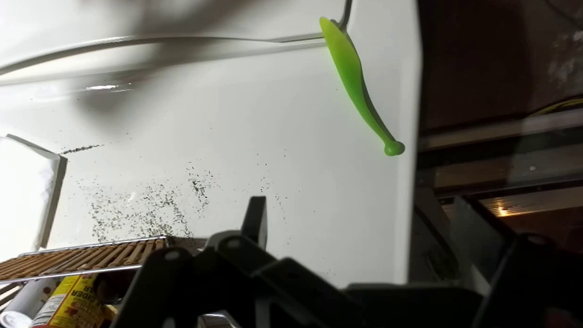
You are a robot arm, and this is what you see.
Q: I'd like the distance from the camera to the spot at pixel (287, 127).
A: 41.0cm.
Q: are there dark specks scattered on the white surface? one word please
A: yes
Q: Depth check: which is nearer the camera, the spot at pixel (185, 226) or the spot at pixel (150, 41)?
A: The spot at pixel (150, 41).
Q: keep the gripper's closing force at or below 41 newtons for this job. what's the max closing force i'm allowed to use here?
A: 41 newtons
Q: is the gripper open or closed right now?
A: the gripper is open.
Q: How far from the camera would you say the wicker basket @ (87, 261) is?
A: 45.0cm.
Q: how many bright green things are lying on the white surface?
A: there's just one.
